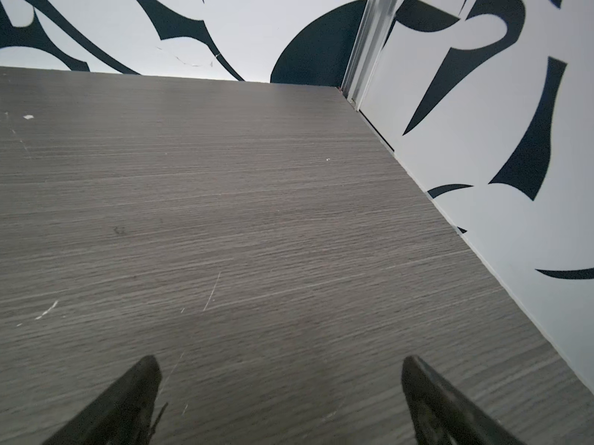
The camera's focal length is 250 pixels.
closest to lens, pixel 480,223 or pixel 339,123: Pixel 480,223
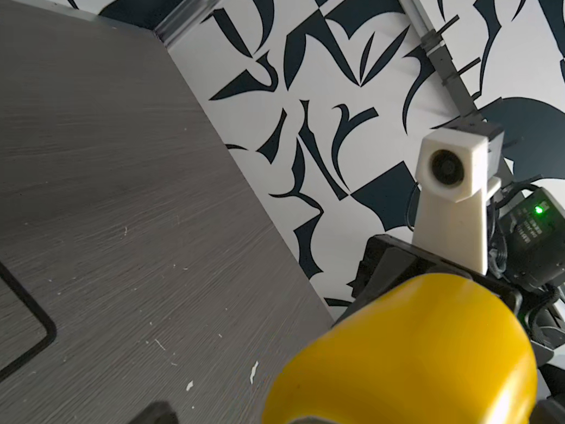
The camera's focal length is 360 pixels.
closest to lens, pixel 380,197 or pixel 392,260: Pixel 392,260
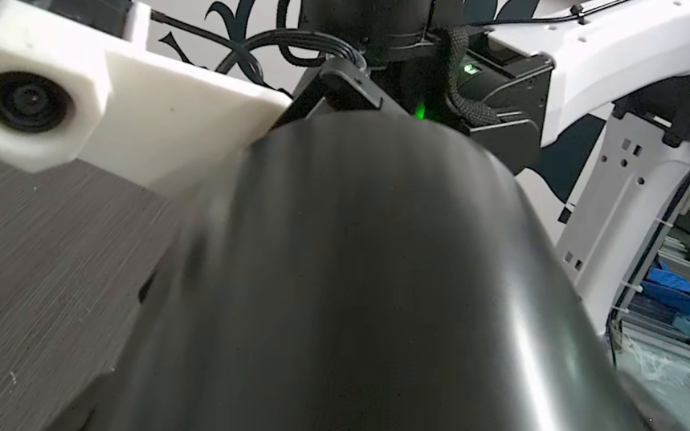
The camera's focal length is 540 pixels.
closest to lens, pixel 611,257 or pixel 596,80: Pixel 596,80
